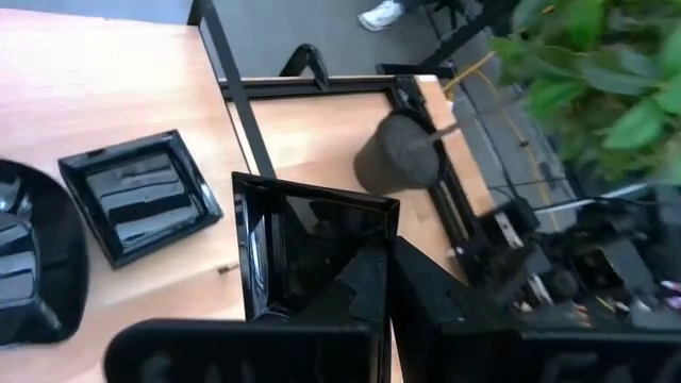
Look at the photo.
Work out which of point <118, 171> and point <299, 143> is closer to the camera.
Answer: point <118, 171>
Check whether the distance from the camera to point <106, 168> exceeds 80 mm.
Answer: Yes
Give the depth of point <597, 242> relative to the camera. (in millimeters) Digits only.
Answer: 328
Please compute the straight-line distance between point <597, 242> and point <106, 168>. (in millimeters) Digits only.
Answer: 403
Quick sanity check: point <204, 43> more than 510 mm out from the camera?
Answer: No
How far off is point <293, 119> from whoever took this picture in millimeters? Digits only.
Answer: 502
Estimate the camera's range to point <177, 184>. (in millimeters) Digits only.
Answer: 206
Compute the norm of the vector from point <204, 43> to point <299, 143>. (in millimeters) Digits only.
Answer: 225
